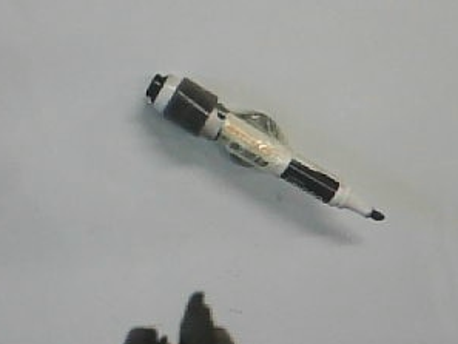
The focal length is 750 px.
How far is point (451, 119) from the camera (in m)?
0.403
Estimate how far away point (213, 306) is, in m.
0.430
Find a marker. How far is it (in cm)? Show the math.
Pixel: (185, 104)
Endpoints: (152, 83), (380, 220)
Size in pixels = √((380 - 152)² + (220 - 83)²) = 266 px
Physical size ≈ 13.7 cm
Depth = focal length · physical size / size in pixels = 750 · 13.7 / 266 = 38.6 cm
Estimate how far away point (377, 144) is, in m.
0.406
